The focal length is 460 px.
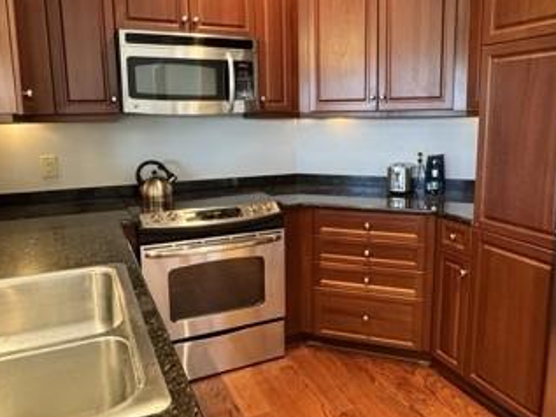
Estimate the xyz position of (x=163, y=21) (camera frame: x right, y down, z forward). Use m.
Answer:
(-0.59, -0.97, 2.36)

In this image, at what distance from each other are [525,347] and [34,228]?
2.09 metres

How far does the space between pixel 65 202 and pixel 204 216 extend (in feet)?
2.80

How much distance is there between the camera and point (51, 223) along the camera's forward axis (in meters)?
2.13

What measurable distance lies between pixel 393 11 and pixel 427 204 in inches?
42.2

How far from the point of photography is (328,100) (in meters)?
2.69

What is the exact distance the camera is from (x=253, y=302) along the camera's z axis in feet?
8.29

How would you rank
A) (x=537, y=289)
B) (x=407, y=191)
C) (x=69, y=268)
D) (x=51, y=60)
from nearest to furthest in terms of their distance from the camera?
(x=69, y=268)
(x=537, y=289)
(x=51, y=60)
(x=407, y=191)

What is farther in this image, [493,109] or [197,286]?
[197,286]

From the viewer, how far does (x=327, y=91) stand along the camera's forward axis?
8.81 feet

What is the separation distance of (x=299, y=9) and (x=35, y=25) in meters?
1.38

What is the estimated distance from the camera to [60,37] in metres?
2.21

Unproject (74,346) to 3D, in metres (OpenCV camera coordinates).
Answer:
(-0.43, 0.28, 1.01)

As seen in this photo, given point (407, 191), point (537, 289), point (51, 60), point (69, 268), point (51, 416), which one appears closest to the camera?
point (51, 416)

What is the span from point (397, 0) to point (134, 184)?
72.1 inches

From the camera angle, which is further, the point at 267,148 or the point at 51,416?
the point at 267,148

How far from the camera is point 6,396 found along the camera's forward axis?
3.30 ft

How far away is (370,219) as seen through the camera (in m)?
2.46

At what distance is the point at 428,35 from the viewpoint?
2.43m

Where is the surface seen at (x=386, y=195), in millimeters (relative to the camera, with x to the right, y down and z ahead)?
(664, -89, 2790)

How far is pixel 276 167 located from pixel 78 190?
123cm

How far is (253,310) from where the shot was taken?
2529 millimetres

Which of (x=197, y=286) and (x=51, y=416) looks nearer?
(x=51, y=416)
